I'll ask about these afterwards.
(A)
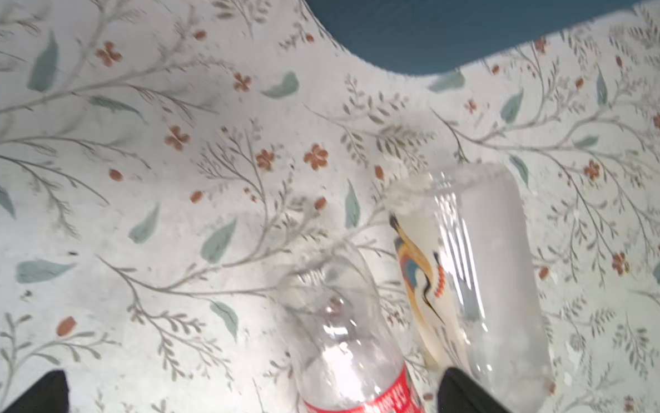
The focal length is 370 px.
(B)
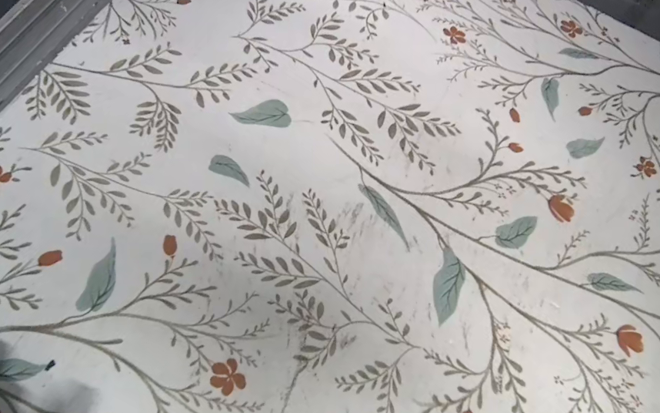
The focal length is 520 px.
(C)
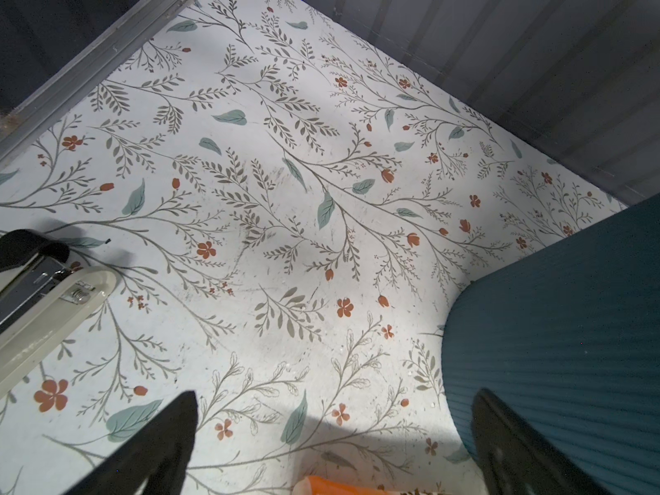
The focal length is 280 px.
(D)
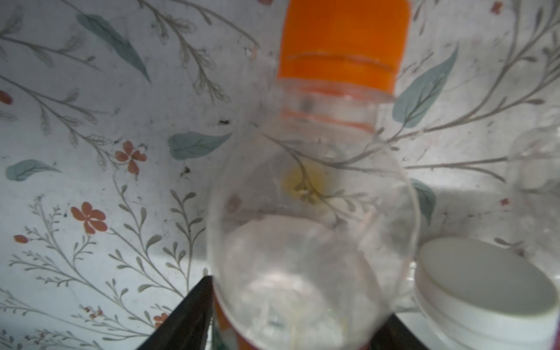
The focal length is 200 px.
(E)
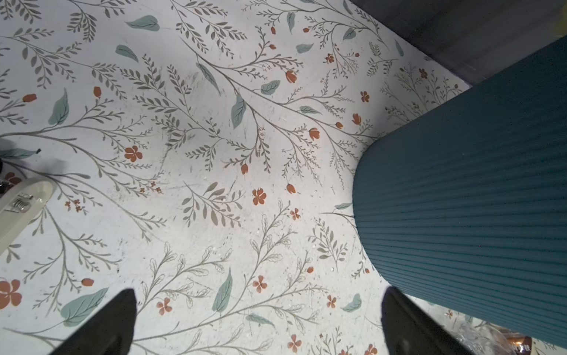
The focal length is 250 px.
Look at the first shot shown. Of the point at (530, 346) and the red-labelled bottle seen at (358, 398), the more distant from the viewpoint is the point at (530, 346).
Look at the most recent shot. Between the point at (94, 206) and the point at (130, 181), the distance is 3.3cm.
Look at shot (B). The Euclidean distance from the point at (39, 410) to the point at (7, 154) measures 11.6cm.
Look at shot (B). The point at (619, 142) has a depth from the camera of 32.8cm.
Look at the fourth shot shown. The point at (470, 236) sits 9.9cm from the camera.
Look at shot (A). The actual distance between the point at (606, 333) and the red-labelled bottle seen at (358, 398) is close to 26.1cm.
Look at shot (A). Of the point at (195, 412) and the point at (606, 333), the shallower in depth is the point at (195, 412).
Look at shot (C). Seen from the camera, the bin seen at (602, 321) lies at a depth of 14.3cm.
